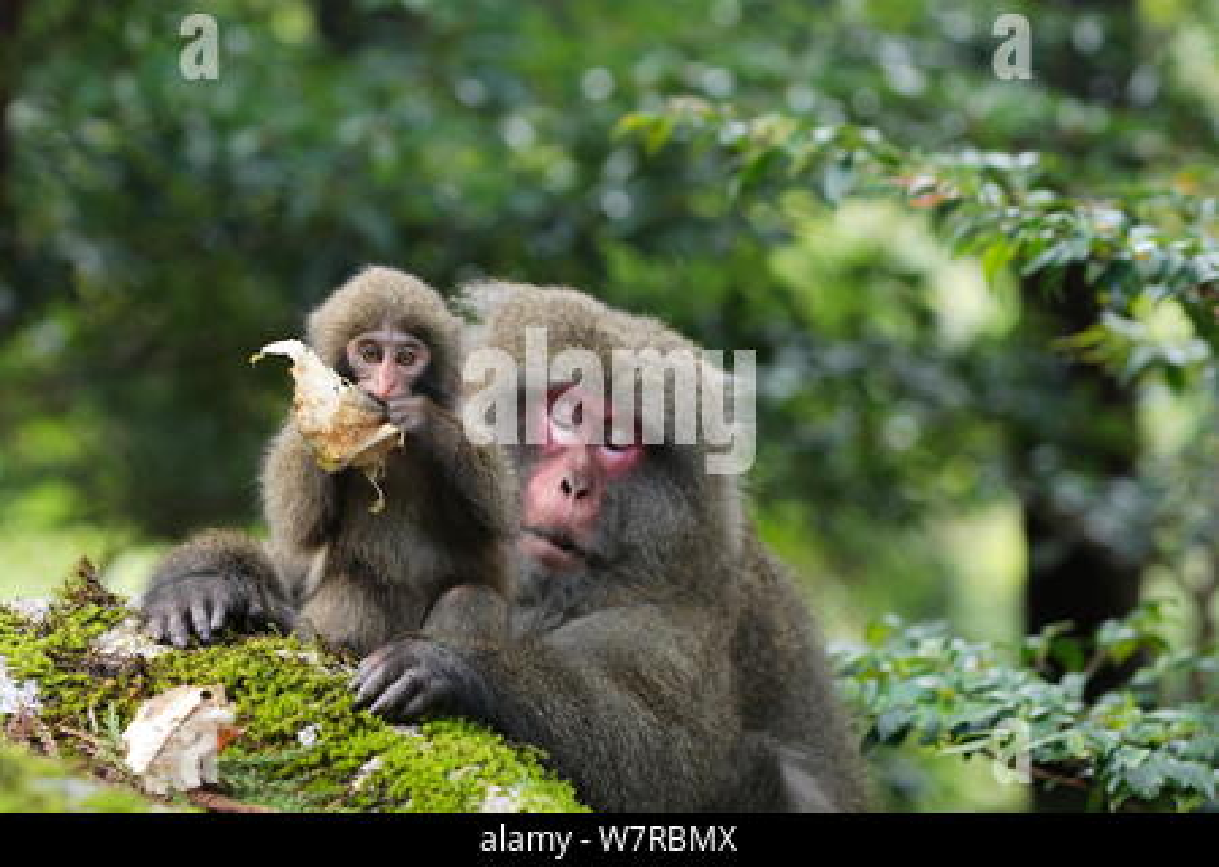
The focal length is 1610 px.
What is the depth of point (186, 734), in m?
3.971
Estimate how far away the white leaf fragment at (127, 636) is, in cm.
478.7
